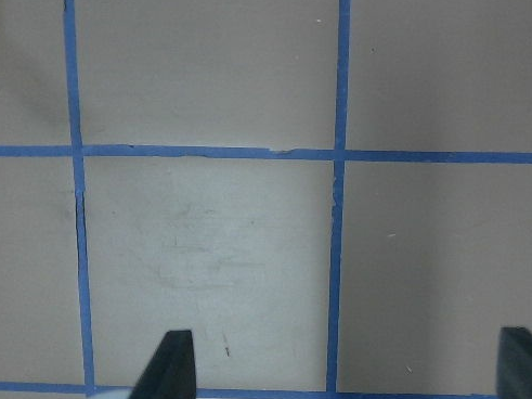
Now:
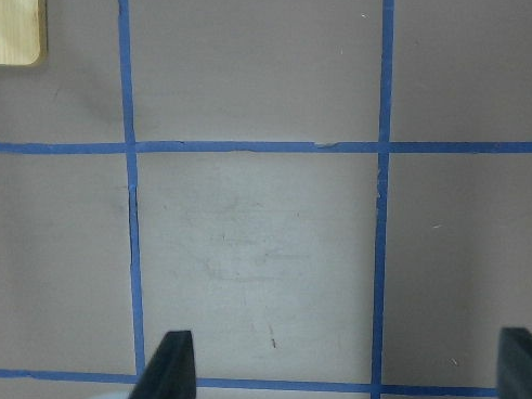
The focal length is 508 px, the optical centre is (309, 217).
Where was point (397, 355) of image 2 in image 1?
[351, 363]
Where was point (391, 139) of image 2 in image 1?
[347, 147]
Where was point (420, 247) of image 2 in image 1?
[376, 256]
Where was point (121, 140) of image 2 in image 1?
[67, 143]
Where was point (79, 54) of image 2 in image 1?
[21, 52]
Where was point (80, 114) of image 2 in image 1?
[23, 115]
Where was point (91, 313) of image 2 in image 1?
[37, 322]
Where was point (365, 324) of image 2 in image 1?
[320, 333]
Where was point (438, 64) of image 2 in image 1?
[394, 72]
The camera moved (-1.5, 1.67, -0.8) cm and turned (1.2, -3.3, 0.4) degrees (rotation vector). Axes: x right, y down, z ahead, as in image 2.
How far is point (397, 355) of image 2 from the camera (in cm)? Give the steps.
Match in image 1: (351, 363)
Lens distortion: small
Corrected for the turn = (351, 363) rotated by (-1.2, 3.3, -0.4) degrees = (382, 375)
Parallax in y = 375 − 355 = 20 px
Pixels from centre = 375 − 217 = 158 px
Depth = (focal length × move down − pixels from centre × move ahead) ÷ parallax = (508 × 1.67 − 158 × (-0.8)) ÷ 20 = (848.36 − (-126.4)) ÷ 20 = 974.76 ÷ 20 = 48.7 cm
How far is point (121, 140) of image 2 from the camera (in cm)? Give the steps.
Match in image 1: (67, 143)
Lens distortion: small
Corrected for the turn = (67, 143) rotated by (-1.2, 3.3, -0.4) degrees = (102, 157)
Parallax in x = 102 − 121 = -19 px
Pixels from centre = 102 − 309 = -207 px
Depth = (focal length × move right − pixels from centre × move ahead) ÷ parallax = (508 × (-1.5) − (-207) × (-0.8)) ÷ (-19) = (-762 − 165.6) ÷ (-19) = -927.6 ÷ (-19) = 48.8 cm
